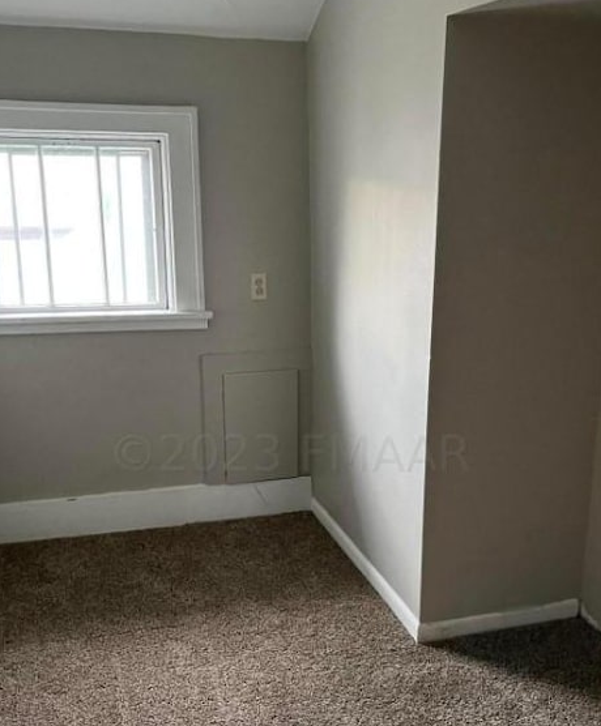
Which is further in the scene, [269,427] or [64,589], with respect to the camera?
[269,427]

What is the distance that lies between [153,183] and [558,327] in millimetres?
1702

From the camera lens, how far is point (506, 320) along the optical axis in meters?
2.26

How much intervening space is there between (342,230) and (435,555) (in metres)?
1.26

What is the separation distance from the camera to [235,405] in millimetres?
3302

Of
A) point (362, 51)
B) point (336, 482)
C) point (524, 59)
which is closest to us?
point (524, 59)

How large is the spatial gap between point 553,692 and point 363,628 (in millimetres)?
639

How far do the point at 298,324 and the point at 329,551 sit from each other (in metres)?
1.00

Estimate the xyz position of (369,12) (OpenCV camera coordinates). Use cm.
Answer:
(23, -117, 250)

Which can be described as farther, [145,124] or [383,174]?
[145,124]

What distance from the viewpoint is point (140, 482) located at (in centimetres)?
328

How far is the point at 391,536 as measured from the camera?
261cm

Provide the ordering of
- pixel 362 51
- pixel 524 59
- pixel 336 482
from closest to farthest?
pixel 524 59, pixel 362 51, pixel 336 482

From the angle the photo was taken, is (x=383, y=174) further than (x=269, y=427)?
No

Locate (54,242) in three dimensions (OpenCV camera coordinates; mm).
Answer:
(-990, -485, 3012)

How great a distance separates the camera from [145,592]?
2.76 metres

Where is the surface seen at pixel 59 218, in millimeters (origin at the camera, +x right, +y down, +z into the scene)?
(-965, -577, 3001)

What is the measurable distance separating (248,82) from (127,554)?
200 centimetres

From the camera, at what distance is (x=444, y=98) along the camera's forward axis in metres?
2.07

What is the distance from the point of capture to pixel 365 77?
256 cm

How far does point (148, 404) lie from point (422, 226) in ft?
5.06

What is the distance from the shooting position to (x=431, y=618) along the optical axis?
2.42 meters

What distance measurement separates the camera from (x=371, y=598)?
2692mm
